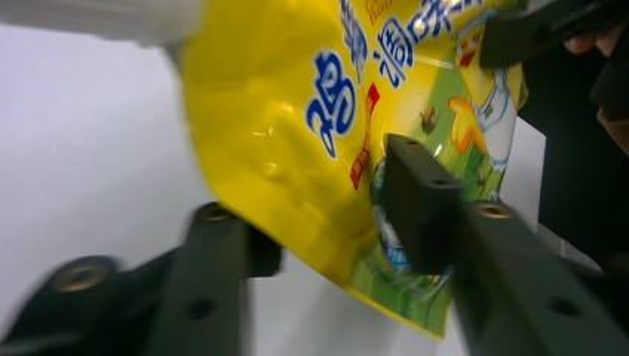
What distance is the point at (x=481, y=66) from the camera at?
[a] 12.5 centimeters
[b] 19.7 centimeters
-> a
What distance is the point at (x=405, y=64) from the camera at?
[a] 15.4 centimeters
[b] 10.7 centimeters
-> b
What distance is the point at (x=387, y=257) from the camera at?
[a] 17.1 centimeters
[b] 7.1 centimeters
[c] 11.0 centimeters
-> c
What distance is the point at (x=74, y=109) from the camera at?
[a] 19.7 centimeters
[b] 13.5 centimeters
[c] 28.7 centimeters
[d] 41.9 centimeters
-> a
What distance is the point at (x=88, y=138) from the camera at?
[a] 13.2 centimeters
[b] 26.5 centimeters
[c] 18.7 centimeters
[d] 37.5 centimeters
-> c
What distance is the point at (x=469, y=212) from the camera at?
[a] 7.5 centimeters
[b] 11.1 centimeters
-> a
